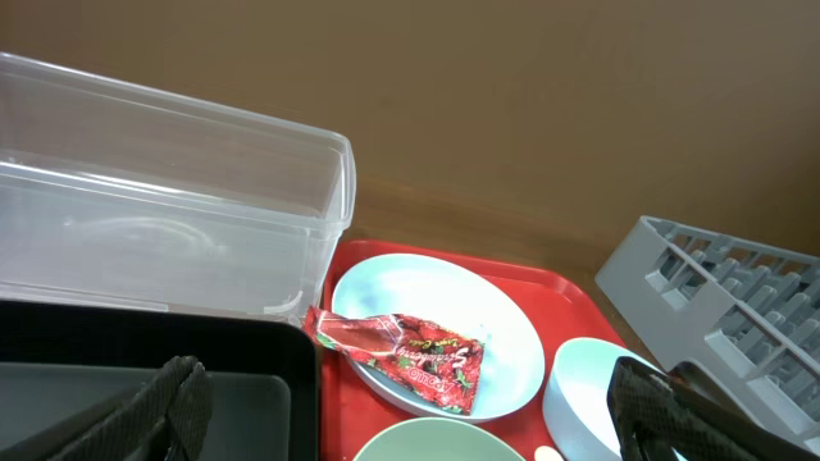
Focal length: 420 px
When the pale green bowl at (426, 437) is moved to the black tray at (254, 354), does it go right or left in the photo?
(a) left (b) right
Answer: a
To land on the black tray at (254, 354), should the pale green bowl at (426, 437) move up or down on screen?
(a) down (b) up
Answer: b
